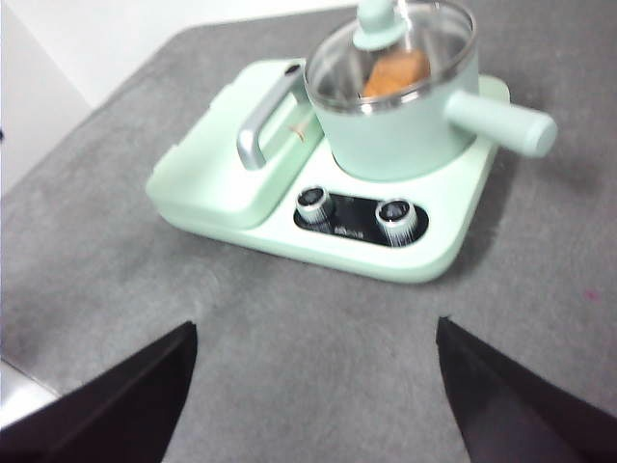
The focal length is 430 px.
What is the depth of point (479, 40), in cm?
61.3
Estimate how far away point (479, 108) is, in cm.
34.2
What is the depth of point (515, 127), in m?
0.316
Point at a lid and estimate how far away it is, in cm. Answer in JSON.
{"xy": [400, 48], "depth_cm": 38.9}
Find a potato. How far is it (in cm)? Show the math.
Position in the image: (398, 72)
Opposite edges: (364, 88), (425, 58)
Size in the image = sqrt((425 - 364)**2 + (88 - 58)**2) = 68 px
True size ~ 6.1 cm
Distance from the camera = focal length * true size / size in the image = 430 * 6.1 / 68 = 38.6 cm
